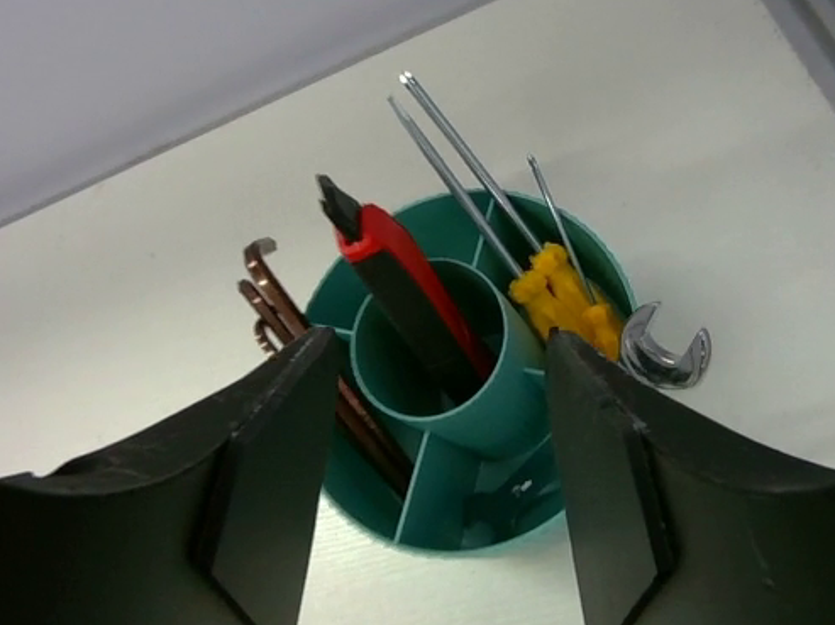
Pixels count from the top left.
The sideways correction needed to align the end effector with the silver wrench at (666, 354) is 3 inches right.
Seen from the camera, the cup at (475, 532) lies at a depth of 11 inches.
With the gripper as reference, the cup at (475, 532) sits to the right.
